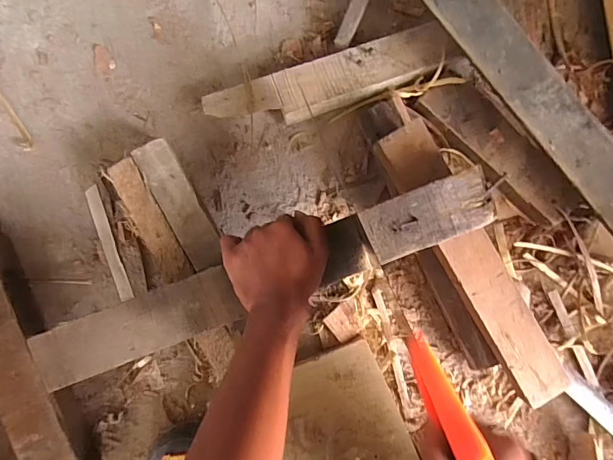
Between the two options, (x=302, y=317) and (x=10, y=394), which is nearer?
(x=302, y=317)

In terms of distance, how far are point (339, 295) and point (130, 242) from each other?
28.4cm

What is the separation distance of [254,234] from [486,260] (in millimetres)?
277

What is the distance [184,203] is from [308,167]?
0.567ft

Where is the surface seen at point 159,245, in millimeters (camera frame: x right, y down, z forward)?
(-172, 18, 483)

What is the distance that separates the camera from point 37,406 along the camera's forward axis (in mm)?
495

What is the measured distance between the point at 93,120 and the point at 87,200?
0.107m

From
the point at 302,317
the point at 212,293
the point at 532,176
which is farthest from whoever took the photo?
the point at 532,176

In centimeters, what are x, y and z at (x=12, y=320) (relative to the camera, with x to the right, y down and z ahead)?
(-34.9, 10.8, 49.0)

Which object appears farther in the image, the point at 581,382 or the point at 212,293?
the point at 581,382

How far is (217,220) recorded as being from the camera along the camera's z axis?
552 mm

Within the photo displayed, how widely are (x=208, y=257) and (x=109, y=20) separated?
34.9 centimetres

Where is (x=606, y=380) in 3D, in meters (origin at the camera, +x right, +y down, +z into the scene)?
(0.417, 0.210, 0.578)

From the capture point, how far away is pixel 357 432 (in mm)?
537

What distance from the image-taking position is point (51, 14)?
545 mm

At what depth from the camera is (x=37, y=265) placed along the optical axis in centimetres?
54.0

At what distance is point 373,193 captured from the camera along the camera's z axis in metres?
0.565

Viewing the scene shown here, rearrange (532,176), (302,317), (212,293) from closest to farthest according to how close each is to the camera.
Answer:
1. (302,317)
2. (212,293)
3. (532,176)

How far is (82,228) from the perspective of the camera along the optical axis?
540 mm

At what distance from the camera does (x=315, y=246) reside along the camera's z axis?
1.394 ft

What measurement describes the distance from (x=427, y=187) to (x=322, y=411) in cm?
31.4

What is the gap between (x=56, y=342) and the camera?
0.441 meters
